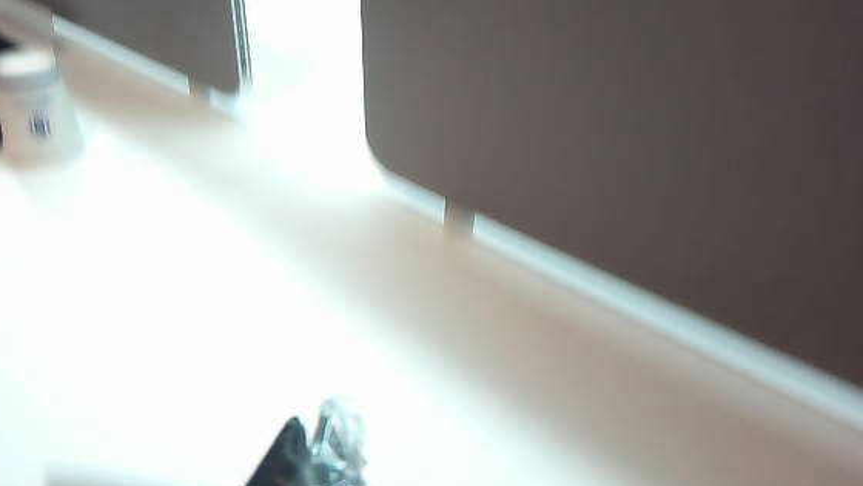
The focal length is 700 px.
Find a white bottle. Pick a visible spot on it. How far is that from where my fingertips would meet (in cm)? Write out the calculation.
Where the fingertips would meet: at (313, 429), depth ≈ 9.6 cm
White bottle: at (39, 124), depth ≈ 66.1 cm
Ahead = object depth − fingertip depth = 66.1 − 9.6 = 56.5 cm
Right of the fingertips ≈ -31.0 cm
Down from the fingertips ≈ -6.8 cm
Distance = √(ahead² + right² + down²) = √(56.5² + (-31.0)² + (-6.8)²) = 64.8 cm
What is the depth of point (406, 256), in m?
0.52
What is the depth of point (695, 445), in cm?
36.3
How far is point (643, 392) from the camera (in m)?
0.40
